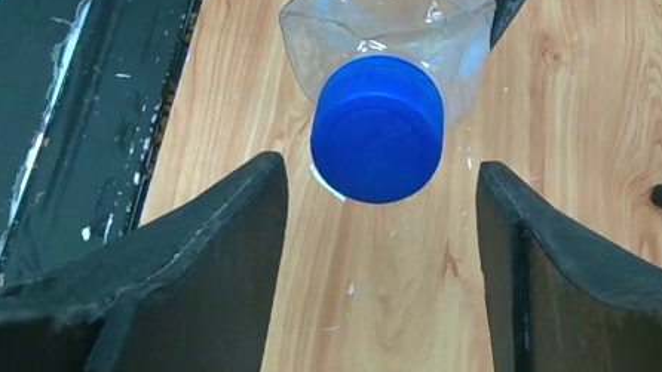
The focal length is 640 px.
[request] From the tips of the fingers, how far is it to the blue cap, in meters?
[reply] 0.017 m.
